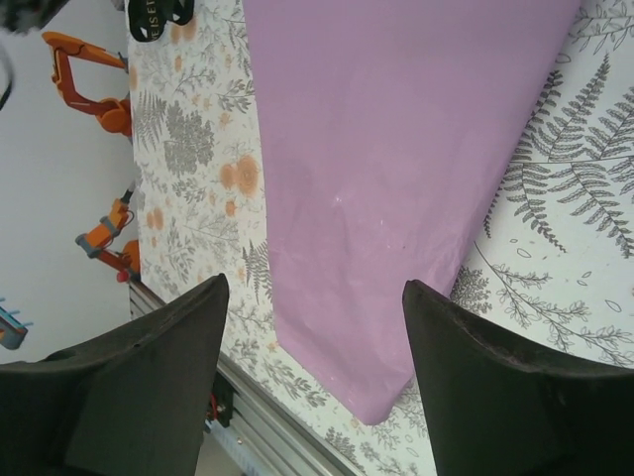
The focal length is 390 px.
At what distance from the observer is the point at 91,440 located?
2.50 inches

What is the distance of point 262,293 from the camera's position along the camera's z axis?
451 millimetres

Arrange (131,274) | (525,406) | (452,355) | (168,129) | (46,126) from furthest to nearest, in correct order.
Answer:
(131,274) > (46,126) > (168,129) > (452,355) > (525,406)

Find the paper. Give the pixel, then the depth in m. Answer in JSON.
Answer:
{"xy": [396, 178], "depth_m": 0.271}

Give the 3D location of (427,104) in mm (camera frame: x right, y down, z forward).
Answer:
(71, -87, 255)

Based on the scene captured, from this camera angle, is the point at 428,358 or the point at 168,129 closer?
the point at 428,358

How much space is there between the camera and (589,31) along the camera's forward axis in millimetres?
196

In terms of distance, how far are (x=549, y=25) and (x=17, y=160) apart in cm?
75.9

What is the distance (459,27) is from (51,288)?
2.599 feet

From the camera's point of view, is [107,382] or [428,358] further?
[428,358]

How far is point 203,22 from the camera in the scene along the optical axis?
0.464m

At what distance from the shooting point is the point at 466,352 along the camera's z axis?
0.281 feet

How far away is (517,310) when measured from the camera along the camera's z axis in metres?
0.242

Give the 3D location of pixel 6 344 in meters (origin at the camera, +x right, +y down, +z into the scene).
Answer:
(-0.560, 0.194, 0.692)

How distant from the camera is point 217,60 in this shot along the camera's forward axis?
45.2cm

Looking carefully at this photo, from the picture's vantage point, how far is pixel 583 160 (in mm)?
205

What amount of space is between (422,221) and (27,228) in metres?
0.709

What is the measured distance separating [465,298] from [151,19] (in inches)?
21.10
